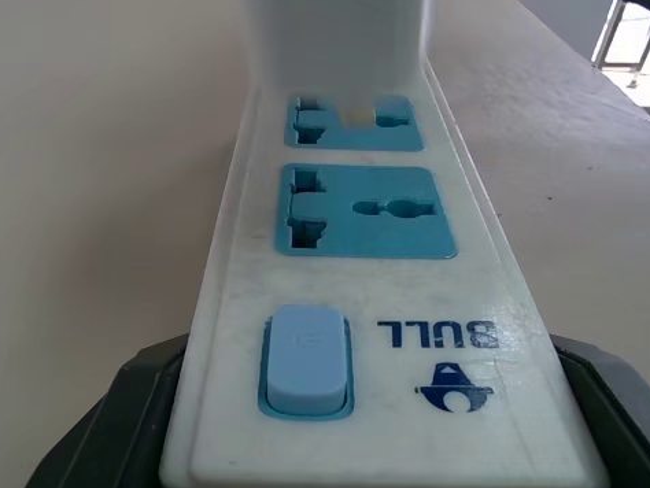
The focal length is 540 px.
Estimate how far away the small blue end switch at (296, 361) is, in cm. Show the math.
Physical span ≈ 1.1 cm
Edges: (265, 361), (348, 361)
Span in the image = 348 - 265 = 83 px
Depth = focal length × physical span / span in the image = 540 × 1.1 / 83 = 7.2 cm
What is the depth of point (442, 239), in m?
0.099
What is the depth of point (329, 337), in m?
0.078
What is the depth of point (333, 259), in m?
0.095
